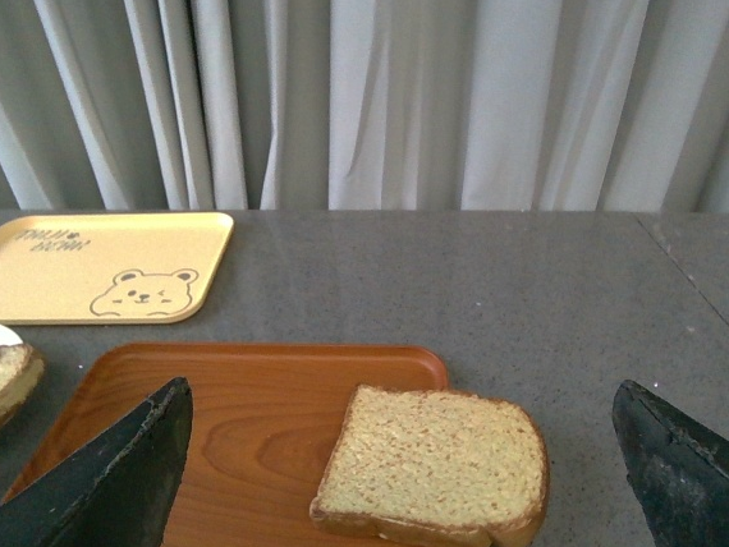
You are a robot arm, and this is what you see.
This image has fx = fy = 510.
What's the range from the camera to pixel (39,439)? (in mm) 383
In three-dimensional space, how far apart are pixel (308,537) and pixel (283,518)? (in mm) 22
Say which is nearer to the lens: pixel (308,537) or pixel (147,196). pixel (308,537)
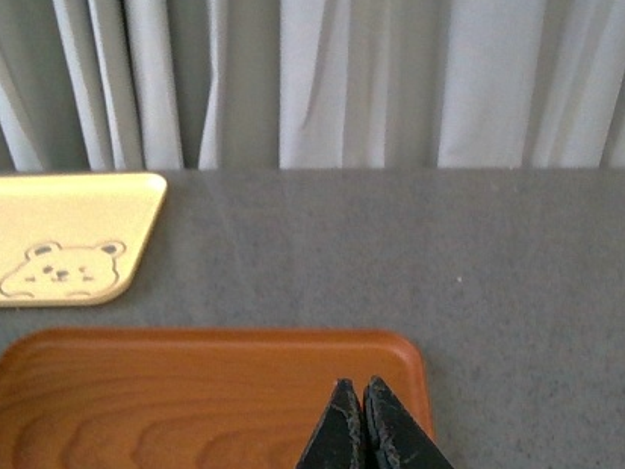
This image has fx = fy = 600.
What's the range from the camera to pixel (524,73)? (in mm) 618
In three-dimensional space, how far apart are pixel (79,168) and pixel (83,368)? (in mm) 376
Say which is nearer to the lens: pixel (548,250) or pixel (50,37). pixel (548,250)
